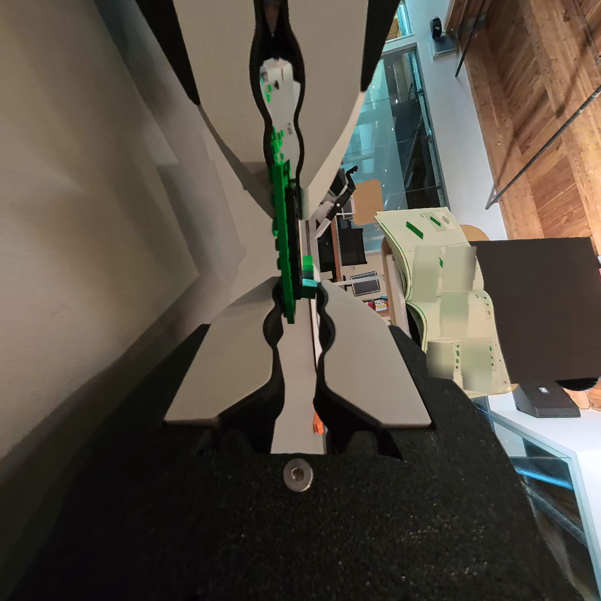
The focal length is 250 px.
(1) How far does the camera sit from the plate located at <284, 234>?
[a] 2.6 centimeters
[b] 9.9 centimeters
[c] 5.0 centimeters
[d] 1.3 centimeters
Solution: b
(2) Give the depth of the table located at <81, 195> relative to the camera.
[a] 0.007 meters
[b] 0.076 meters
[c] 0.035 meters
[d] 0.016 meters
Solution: b
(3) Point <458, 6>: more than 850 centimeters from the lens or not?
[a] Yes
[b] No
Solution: b
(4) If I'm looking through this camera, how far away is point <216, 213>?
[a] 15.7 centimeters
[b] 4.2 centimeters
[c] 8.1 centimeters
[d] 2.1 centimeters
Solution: a
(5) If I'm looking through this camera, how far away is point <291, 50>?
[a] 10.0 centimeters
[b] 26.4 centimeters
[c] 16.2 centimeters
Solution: a
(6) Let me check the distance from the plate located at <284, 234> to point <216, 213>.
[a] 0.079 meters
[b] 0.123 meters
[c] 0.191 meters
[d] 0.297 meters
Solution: a
